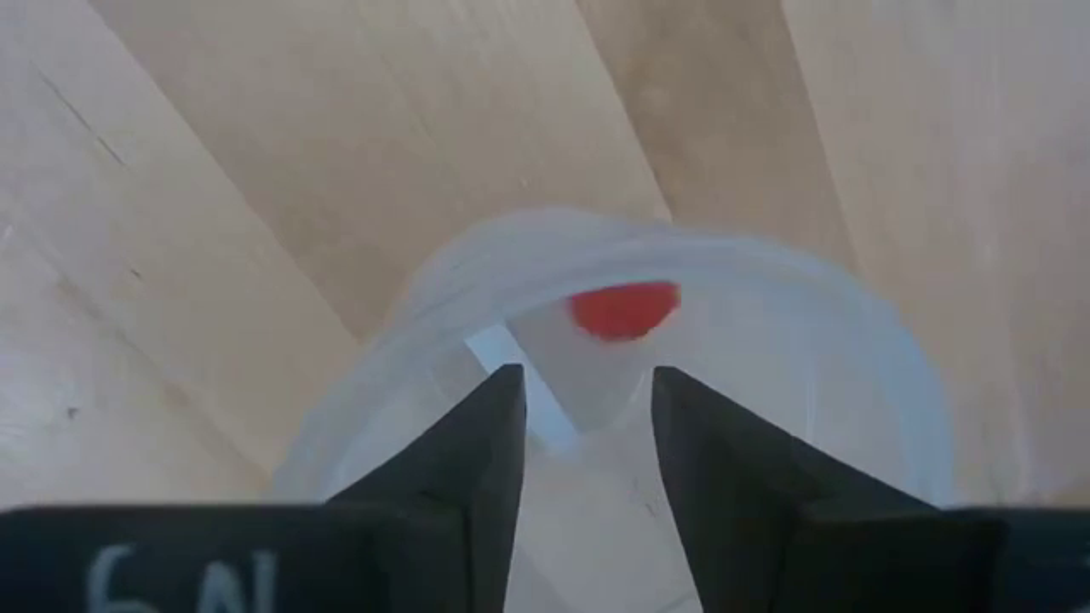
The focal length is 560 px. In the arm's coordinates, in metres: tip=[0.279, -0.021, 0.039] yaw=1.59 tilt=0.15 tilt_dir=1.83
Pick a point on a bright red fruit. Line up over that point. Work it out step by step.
Bright red fruit: pixel (622, 310)
Going straight down, the gripper lands at: (555, 312)
Offset right in the picture ≈ 0.019 m
Offset up in the picture ≈ 0.000 m
Picture right, in the arm's axes = (cos(yaw), sin(yaw)) = (cos(1.59), sin(1.59)) = (-0.019, 1.000)
Picture up, in the arm's axes = (-sin(yaw), cos(yaw)) = (-1.000, -0.019)
Move = offset right × picture right + offset up × picture up = 0.019 × (-0.019, 1.000) + 0.000 × (-1.000, -0.019) = (0.000, 0.019) m
Target = tip + move = (0.279, -0.021) + (0.000, 0.019) = (0.279, -0.002) m
Distance to move = √(0.000² + 0.019²) = 0.019 m
Lined up already (within 0.02 m)? 0.019 < 0.02, so yes
